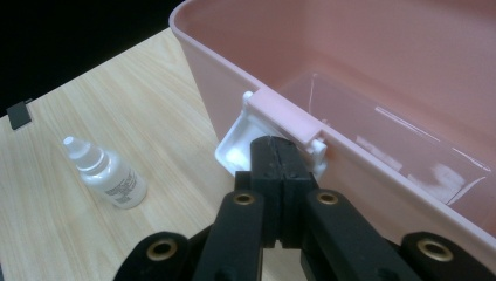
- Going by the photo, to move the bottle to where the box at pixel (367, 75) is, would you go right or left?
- Right
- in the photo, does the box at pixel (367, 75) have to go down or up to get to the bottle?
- Down
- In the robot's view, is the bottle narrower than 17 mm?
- No
